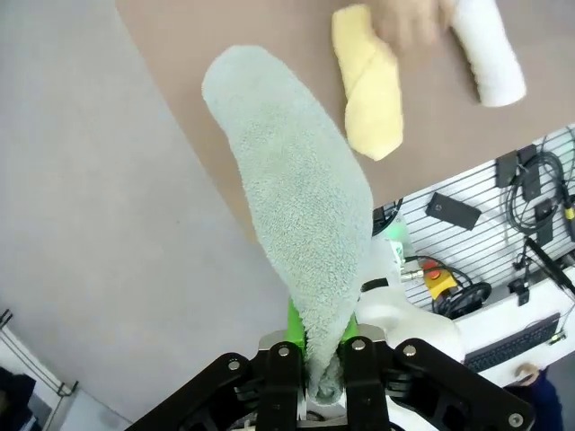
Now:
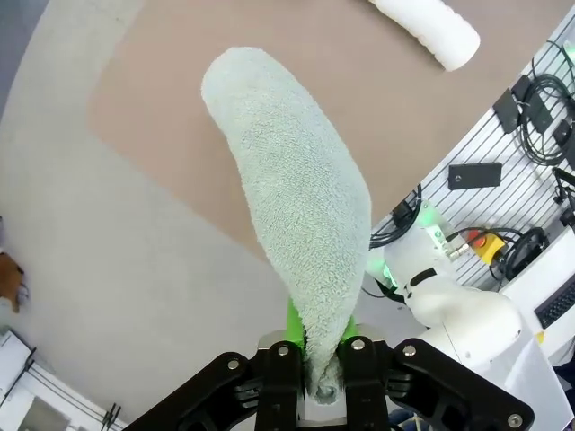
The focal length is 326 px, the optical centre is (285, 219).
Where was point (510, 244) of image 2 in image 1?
[459, 288]
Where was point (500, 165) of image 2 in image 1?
[479, 213]
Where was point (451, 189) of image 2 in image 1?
[428, 214]
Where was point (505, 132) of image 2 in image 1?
[496, 185]
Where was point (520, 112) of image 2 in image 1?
[516, 174]
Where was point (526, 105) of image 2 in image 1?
[524, 170]
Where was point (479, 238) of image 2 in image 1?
[434, 270]
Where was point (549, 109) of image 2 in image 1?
[541, 183]
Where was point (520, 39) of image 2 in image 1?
[551, 111]
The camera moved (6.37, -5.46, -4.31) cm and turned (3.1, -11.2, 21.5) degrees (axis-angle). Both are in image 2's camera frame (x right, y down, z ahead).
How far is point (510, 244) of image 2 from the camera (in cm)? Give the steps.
Match in image 1: (459, 288)
Lens distortion: too large to triangulate
Estimated depth ≈ 76.6 cm
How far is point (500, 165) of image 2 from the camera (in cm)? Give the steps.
Match in image 1: (479, 213)
Lens distortion: too large to triangulate
Estimated depth ≈ 67.3 cm
